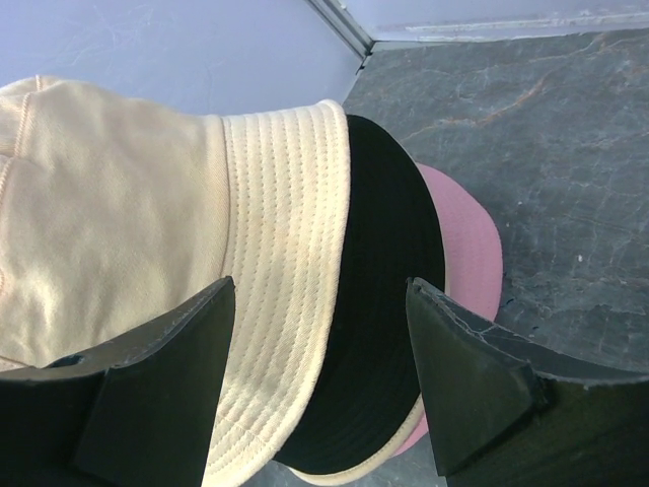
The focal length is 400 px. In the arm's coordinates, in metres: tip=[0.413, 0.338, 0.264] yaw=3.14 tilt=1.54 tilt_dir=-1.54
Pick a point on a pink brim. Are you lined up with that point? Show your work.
Pink brim: at (470, 233)
Spot straight below the gripper: (538, 410)
Offset right in the image ≈ 0.022 m, after correcting for the viewing angle (in raw pixels, the point is left of the landing spot)
Offset up in the image ≈ 0.089 m
Image right, in the arm's axes = (cos(yaw), sin(yaw)) = (cos(3.14), sin(3.14)) = (-1.000, 0.002)
Image up, in the arm's axes = (-sin(yaw), cos(yaw)) = (-0.002, -1.000)
Move = offset right × image right + offset up × image up = 0.022 × (-1.000, 0.002) + 0.089 × (-0.002, -1.000) = (-0.022, -0.089) m
New position = tip + move = (0.413, 0.338) + (-0.022, -0.089) = (0.391, 0.249) m
Length of the move = √((-0.022)² + (-0.089)²) = 0.092 m
Lined up (within 0.02 m)? 0.092 ≥ 0.02, so no
